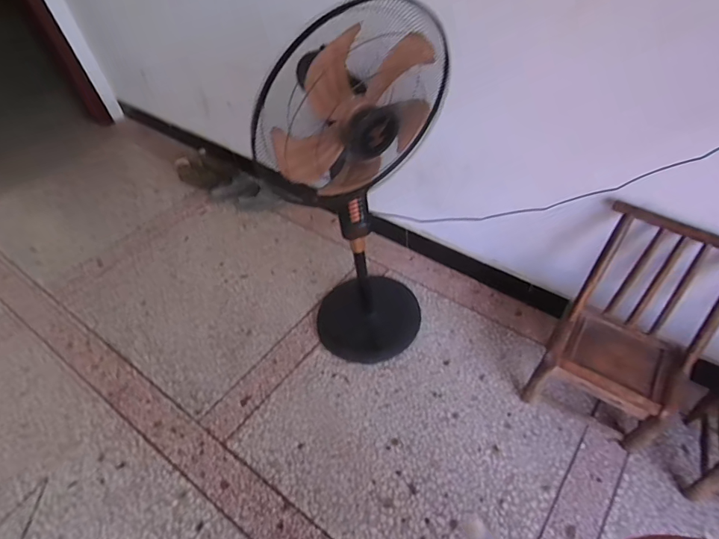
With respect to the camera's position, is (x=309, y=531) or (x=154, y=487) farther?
(x=154, y=487)

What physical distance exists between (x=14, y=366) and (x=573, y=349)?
6.616 feet

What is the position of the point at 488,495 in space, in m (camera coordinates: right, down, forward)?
(0.393, 0.683, 1.288)

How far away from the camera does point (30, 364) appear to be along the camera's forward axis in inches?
70.28

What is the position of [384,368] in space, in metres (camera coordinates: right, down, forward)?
(0.100, 0.370, 1.627)

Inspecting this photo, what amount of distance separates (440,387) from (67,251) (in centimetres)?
191.5

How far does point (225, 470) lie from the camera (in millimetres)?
1442

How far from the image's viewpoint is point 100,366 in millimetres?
1763

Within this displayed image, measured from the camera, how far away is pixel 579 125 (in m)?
1.13

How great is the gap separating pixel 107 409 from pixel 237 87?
152.5 centimetres

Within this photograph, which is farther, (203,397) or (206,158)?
(206,158)

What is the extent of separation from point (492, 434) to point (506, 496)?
0.18 m

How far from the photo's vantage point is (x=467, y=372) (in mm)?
1566

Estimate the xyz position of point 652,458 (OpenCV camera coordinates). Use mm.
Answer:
(922, 592, 1291)

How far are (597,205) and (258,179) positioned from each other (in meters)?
1.66

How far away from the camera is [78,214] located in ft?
8.28

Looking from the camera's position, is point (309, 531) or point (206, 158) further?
point (206, 158)

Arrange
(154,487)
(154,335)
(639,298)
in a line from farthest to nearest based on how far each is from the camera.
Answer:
(154,335)
(154,487)
(639,298)

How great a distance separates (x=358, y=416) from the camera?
151.2cm

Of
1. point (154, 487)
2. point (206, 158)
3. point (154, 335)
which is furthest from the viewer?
point (206, 158)

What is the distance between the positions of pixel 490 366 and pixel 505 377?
65 mm

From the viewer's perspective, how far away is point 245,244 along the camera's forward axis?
2.19m

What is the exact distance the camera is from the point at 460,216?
171.1 cm
